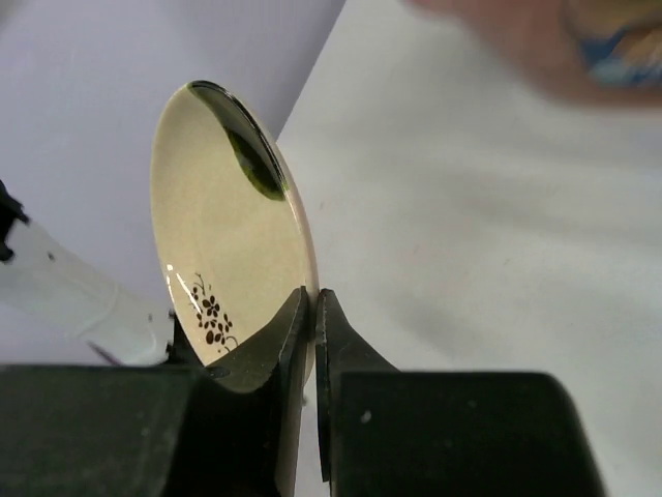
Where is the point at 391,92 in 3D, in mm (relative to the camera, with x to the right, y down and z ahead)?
(82, -220, 548)

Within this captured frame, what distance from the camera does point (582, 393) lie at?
0.262m

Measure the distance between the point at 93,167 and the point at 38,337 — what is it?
315mm

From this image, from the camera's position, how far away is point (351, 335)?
0.100 m

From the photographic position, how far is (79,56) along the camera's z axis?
2.058 feet

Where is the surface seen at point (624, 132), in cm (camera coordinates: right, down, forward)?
(22.0, -9.2, 30.0)

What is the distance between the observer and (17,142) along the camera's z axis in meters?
0.618

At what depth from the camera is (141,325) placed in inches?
17.41

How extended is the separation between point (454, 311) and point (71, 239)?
656mm

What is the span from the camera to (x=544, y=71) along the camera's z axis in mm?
372

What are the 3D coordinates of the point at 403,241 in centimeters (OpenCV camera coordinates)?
(7.7, -1.4, 43.1)

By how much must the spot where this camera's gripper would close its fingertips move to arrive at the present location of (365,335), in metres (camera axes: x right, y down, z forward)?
(0.042, 0.068, 0.275)

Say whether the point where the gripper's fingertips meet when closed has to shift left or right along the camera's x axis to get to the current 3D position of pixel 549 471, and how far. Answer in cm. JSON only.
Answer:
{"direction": "right", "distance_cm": 2.2}

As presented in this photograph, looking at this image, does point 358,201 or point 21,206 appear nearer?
point 21,206

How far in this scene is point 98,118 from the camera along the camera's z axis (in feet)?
2.177

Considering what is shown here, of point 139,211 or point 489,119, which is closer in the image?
point 489,119

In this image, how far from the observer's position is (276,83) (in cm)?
79.9

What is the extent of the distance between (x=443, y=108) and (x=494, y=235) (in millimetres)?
187

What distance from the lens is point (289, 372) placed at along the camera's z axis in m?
0.077

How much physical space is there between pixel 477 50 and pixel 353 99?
0.212 m

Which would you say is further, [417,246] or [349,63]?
[349,63]

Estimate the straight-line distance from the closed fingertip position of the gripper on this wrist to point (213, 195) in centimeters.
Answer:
9.2

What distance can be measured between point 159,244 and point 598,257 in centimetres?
29.4

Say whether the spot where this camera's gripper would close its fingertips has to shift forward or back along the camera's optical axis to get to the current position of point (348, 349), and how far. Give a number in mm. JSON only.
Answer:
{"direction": "back", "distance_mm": 59}

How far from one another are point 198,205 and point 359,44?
1.869 ft

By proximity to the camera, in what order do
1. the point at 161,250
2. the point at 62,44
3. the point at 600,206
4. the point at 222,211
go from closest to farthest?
1. the point at 222,211
2. the point at 161,250
3. the point at 600,206
4. the point at 62,44

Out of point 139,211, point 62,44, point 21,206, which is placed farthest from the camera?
point 139,211
